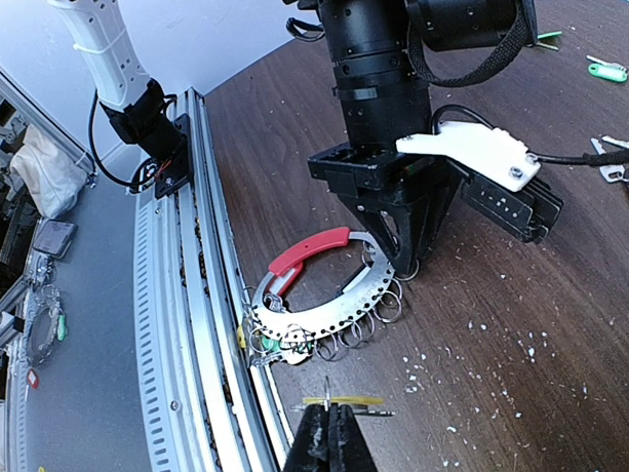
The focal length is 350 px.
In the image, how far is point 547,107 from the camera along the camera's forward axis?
28.6 cm

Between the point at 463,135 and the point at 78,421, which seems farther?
the point at 78,421

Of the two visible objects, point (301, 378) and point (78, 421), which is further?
point (78, 421)

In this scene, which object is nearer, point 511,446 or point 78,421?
point 511,446

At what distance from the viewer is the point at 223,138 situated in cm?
49.2

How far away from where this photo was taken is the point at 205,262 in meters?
0.374

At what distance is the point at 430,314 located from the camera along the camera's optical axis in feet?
0.804

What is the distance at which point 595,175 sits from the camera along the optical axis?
0.759 feet

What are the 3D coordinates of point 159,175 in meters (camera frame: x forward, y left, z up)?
(0.497, 0.239, 0.092)

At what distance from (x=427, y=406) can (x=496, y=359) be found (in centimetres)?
5.8

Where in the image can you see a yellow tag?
(350, 400)

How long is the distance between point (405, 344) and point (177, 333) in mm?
231

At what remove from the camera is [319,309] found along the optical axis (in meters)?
0.280

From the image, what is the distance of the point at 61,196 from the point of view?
59.7 cm

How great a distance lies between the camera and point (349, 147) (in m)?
0.223

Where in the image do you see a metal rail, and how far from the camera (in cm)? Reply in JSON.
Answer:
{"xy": [186, 327], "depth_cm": 33.9}

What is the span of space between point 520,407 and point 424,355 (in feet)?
0.263

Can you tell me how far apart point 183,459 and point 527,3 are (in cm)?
41.0

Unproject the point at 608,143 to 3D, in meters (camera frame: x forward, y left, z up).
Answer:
(0.237, -0.275, 0.086)
